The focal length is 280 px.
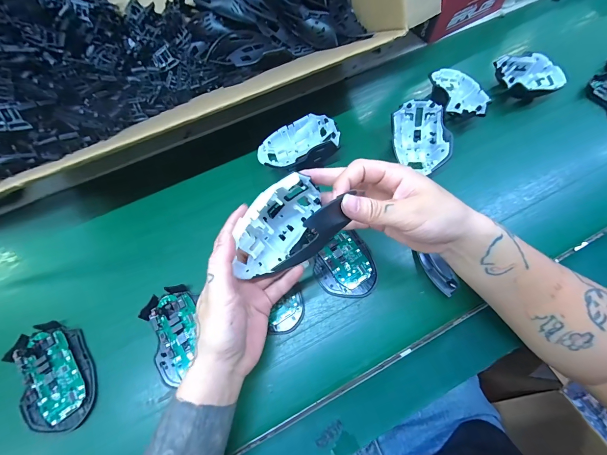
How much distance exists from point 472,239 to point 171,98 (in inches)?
15.81

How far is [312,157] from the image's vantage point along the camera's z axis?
0.38 meters

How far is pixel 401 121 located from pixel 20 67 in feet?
1.52

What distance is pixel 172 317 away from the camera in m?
0.34

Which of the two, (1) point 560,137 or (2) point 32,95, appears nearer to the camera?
(2) point 32,95

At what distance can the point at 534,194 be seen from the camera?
383 mm

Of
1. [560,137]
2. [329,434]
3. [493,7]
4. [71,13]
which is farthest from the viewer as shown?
[493,7]

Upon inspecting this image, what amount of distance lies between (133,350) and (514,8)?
3.225ft

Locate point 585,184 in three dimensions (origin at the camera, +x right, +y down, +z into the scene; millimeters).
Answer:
(387, -60, 383)

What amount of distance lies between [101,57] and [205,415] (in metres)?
0.42

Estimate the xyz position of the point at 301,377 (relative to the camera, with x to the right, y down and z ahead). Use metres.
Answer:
(-0.002, 0.165, 0.306)

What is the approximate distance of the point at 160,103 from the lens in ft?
1.22

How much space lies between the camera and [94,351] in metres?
0.46

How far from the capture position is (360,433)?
0.28 meters

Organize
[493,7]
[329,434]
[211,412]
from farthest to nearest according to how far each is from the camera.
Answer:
[493,7] → [329,434] → [211,412]

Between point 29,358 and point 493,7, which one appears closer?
point 29,358

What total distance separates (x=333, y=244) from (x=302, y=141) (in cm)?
16.6

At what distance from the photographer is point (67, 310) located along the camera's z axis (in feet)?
1.51

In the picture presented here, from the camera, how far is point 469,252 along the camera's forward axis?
24.9cm

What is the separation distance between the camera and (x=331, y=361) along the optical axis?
0.31 meters

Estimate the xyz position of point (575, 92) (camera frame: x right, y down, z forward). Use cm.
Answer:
(44.2, -21.9, 45.4)

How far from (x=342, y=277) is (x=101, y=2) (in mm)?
469

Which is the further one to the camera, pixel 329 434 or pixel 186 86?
pixel 186 86
